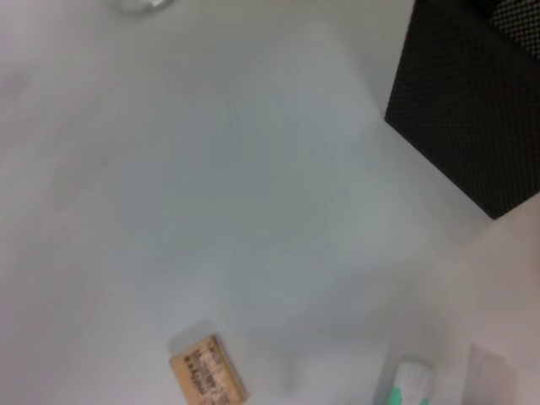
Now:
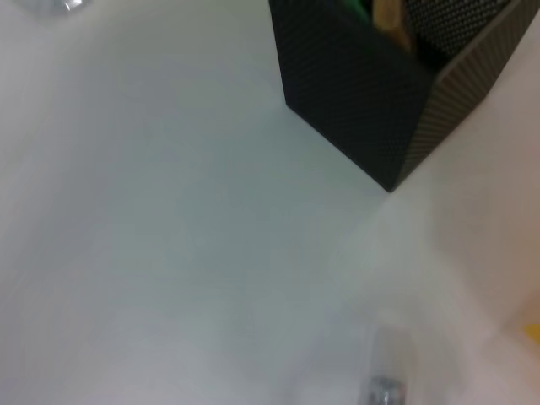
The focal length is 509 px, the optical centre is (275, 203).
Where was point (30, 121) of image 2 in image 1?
[115, 126]
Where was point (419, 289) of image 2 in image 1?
[524, 324]
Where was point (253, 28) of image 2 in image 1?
[347, 35]
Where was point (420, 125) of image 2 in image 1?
out of view
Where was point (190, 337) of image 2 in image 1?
[285, 361]
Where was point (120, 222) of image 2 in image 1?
[210, 236]
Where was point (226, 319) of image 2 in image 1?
[322, 344]
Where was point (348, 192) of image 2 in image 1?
[449, 217]
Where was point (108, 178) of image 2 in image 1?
[197, 190]
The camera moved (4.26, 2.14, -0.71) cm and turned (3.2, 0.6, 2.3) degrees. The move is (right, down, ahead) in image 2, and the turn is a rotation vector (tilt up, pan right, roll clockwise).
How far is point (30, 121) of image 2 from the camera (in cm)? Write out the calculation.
Same point in image 1: (115, 126)
Lens distortion: small
With the camera's turn undone = (115, 126) rotated by (-3.2, -0.6, -2.3) degrees = (108, 161)
Disparity in x = 108 − 30 = 78 px
Pixels from centre = 108 − 275 = -167 px
Depth = (focal length × move right − pixels from centre × move ahead) / disparity = (509 × 4.26 − (-167) × (-0.71)) / 78 = (2168.34 − 118.57) / 78 = 2049.77 / 78 = 26.3 cm
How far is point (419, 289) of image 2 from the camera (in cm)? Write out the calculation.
Same point in image 1: (524, 324)
Lens distortion: small
With the camera's turn undone = (524, 324) rotated by (-3.2, -0.6, -2.3) degrees = (526, 344)
Disparity in x = 526 − 419 = 107 px
Pixels from centre = 526 − 275 = 251 px
Depth = (focal length × move right − pixels from centre × move ahead) / disparity = (509 × 4.26 − 251 × (-0.71)) / 107 = (2168.34 − (-178.21)) / 107 = 2346.55 / 107 = 21.9 cm
